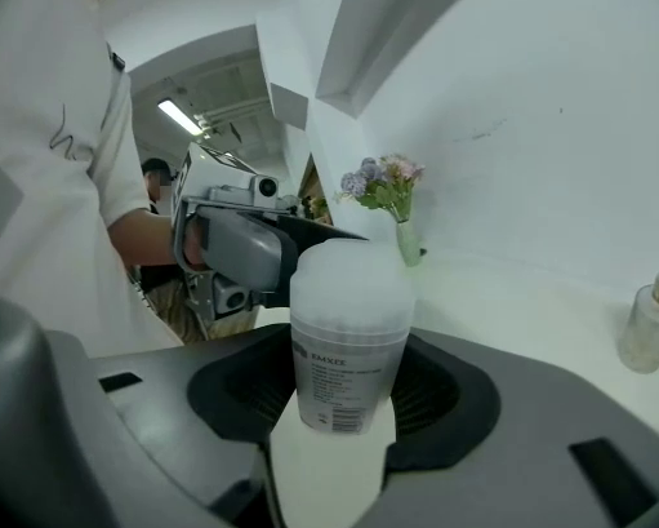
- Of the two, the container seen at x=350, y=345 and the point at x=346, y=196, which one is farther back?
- the point at x=346, y=196
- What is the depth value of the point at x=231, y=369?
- roughly 57 millimeters
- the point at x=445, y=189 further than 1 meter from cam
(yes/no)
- no
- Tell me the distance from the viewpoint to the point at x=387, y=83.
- roughly 456 millimeters
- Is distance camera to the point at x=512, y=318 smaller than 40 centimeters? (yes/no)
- yes
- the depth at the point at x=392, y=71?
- roughly 408 millimeters
